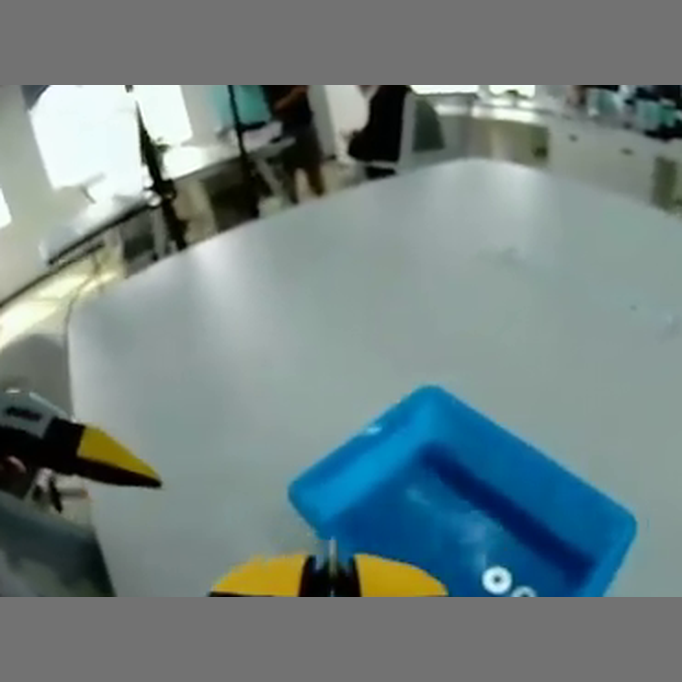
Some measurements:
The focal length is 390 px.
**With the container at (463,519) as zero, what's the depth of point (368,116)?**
~137.5 cm

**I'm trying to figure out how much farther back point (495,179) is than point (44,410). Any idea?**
~68.8 cm

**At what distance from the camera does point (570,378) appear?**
~31.5 cm

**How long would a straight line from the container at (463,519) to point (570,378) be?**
~17.8 cm

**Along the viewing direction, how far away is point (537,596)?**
~17.4 cm

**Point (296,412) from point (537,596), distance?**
~23.9 cm

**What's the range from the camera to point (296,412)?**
~33.2 cm

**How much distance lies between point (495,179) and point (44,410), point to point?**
~98.0 cm

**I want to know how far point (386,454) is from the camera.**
~25.4 cm

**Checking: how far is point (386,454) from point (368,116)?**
~175.3 cm

